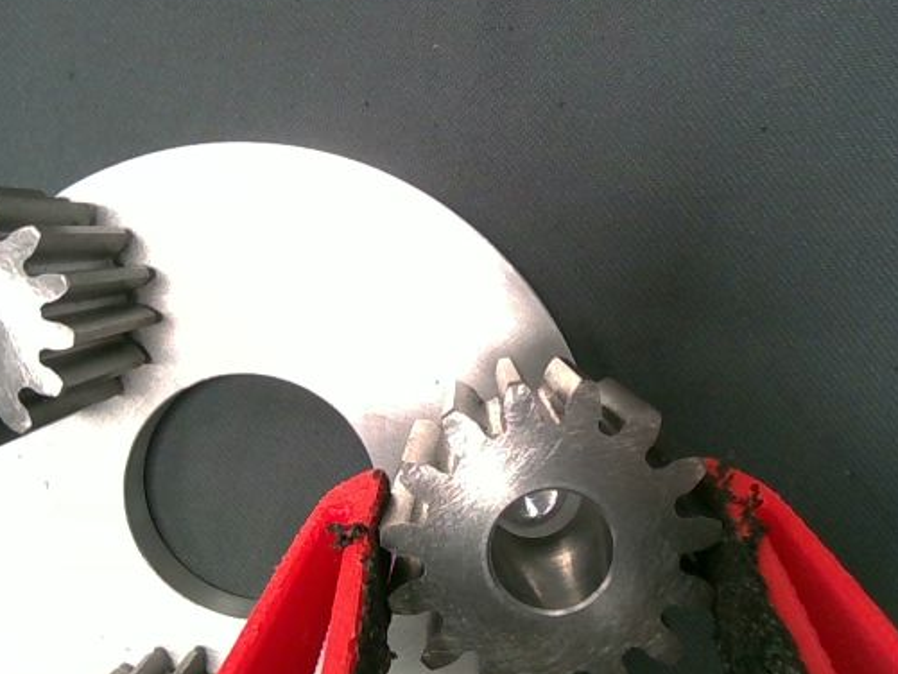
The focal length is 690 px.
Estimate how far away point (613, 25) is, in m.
0.132
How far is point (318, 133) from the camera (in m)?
0.133
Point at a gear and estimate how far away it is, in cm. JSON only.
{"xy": [535, 531], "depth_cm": 9.4}
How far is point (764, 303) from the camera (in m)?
0.138
